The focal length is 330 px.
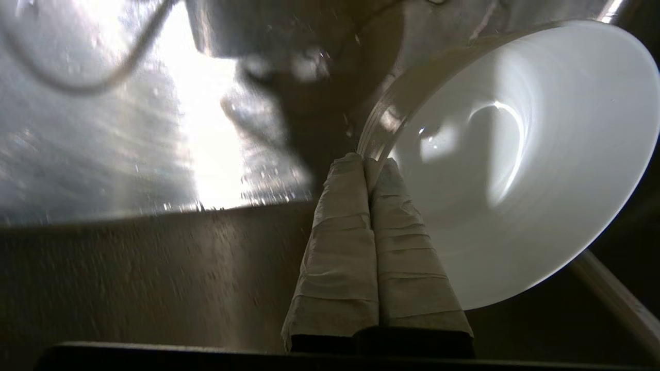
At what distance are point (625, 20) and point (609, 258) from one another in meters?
0.173

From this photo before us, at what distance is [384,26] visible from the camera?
19.9cm

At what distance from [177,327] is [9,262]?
0.370 feet

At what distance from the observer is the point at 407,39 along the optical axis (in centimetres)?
20.6

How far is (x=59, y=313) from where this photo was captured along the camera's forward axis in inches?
7.86

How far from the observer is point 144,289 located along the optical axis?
0.215m

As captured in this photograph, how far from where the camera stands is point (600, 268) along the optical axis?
26.1 cm

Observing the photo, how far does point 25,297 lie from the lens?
20.3cm

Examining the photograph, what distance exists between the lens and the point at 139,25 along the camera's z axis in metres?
0.170

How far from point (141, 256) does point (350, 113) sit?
0.173 metres

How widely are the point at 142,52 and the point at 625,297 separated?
0.361 m

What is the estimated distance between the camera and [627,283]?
245 millimetres

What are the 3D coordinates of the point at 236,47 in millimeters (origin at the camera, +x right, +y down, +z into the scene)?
(-53, -77, 183)

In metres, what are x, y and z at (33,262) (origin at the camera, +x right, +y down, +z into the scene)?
(-0.191, 0.049, 0.209)
